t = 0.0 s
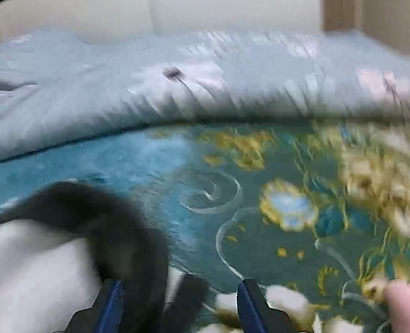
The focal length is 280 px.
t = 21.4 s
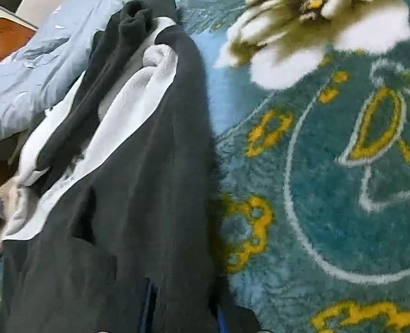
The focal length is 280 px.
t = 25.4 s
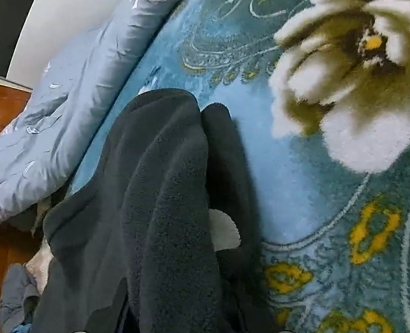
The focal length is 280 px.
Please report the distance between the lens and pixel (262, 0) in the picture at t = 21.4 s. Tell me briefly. Somewhere near 209 mm.
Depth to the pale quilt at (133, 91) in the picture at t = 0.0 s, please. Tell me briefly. About 530 mm.
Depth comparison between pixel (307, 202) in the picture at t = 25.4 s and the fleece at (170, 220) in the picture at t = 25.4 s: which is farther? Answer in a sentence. Pixel (307, 202) in the picture at t = 25.4 s is further away.
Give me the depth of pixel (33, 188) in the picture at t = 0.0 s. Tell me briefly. About 424 mm.
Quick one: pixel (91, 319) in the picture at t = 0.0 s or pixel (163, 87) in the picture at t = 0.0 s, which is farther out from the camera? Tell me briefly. Pixel (163, 87) in the picture at t = 0.0 s, I'd say.
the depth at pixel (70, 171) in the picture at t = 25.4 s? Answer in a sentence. That's 717 mm.
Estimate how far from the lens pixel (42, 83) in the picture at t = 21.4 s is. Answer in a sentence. Its depth is about 755 mm.
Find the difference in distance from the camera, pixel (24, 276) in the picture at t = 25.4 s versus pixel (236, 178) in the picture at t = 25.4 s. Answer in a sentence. It's 450 mm deeper.
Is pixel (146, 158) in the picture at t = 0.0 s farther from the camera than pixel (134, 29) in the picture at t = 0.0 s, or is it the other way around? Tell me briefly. Pixel (134, 29) in the picture at t = 0.0 s, by depth.
